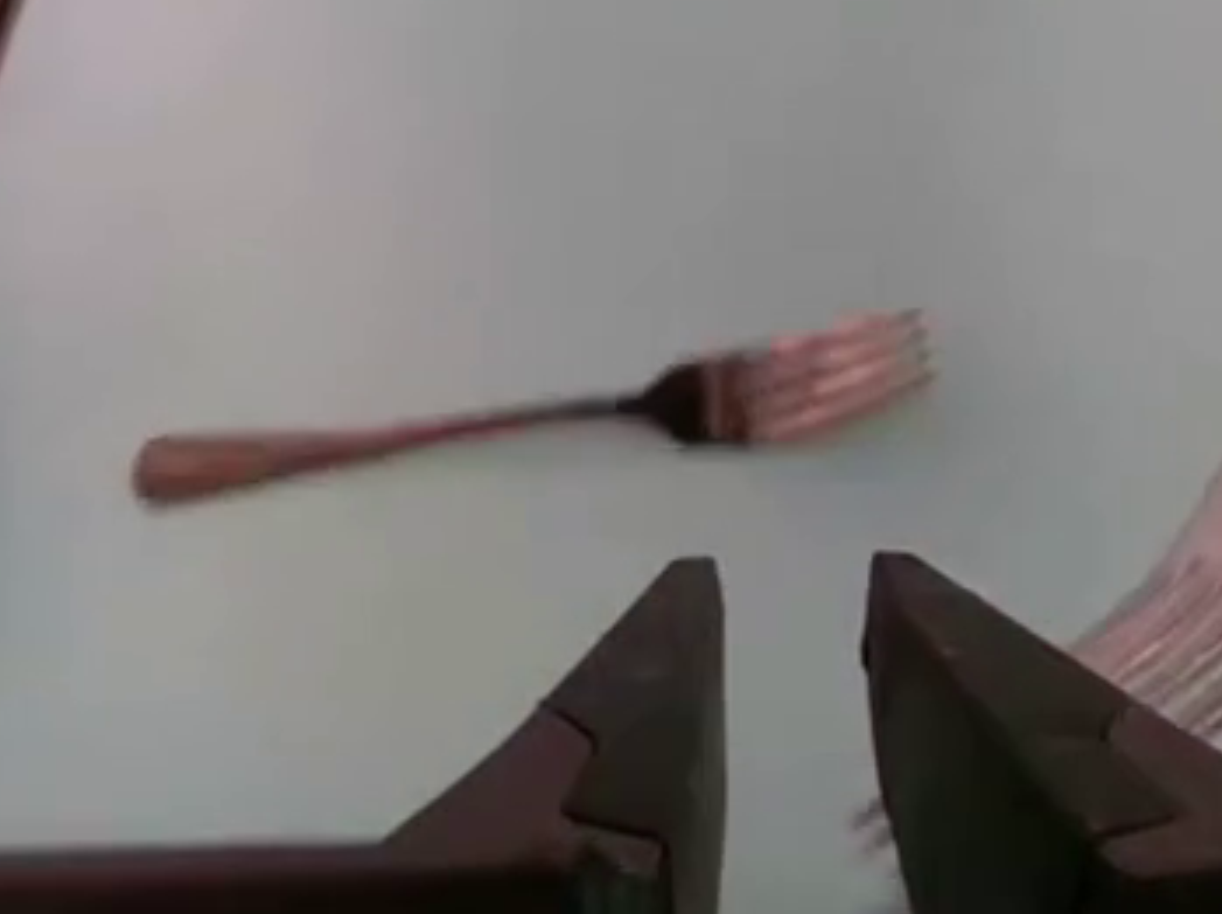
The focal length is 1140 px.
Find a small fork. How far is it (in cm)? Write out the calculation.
Position in the image: (779, 393)
Edge pixels: (139, 497), (929, 360)
Apparent span = √((929 - 139)² + (497 - 360)²) = 802 px
True span ≈ 20.6 cm
Distance = focal length × true span / apparent span = 1140 × 20.6 / 802 = 29.3 cm
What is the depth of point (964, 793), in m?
0.078
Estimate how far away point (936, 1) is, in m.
0.310
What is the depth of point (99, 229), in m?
0.340
